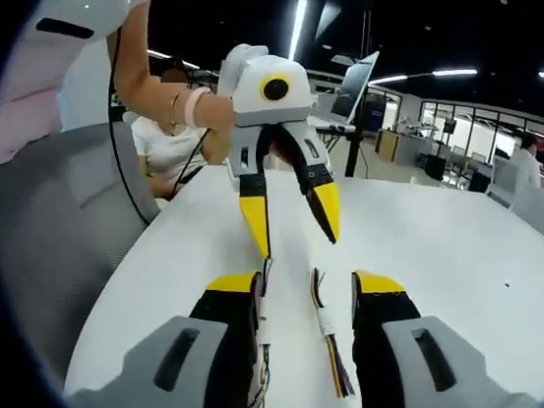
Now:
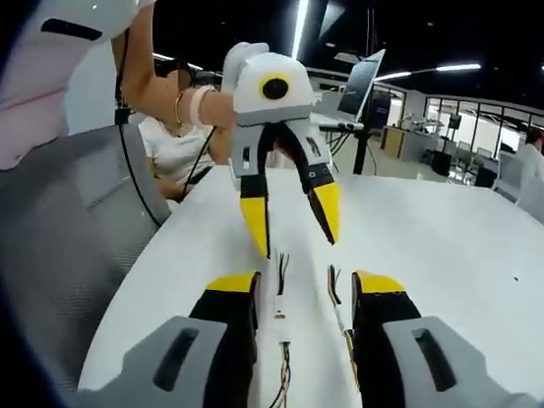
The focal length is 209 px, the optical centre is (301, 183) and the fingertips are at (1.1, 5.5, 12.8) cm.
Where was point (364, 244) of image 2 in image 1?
[357, 247]
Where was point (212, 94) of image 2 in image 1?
[208, 96]
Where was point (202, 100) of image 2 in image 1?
[197, 103]
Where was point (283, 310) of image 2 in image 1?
[265, 312]
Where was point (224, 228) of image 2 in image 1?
[222, 228]
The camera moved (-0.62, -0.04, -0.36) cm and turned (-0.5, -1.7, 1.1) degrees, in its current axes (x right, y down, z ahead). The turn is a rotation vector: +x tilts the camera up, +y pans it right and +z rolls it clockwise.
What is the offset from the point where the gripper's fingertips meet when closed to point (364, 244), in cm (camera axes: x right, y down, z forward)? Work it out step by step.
In image 1: (357, 247)
Lens distortion: small
Corrected for the turn = (357, 247) rotated by (0.5, 1.7, -1.1) degrees = (365, 244)
Shift in x = 365 − 364 = 1 px, too small to triangulate
Depth ≈ 30.1 cm
Right of the camera ≈ 9.7 cm
Down from the camera ≈ 9.3 cm
From the fingertips = (right, down, depth) − fingertips = (9.7, 9.3, 30.1) − (1.1, 5.5, 12.8) = (8.6, 3.8, 17.3) cm
Between the fingers? no
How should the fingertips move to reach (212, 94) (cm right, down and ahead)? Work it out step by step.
In image 1: (208, 96)
Lens distortion: too large to triangulate
Depth ≈ 24.9 cm
Right of the camera ≈ -12.1 cm
Down from the camera ≈ -12.2 cm
From the fingertips = (right, down, depth) − fingertips = (-12.1, -12.2, 24.9) − (1.1, 5.5, 12.8) = (-13.2, -17.7, 12.1) cm
Between the fingers? no
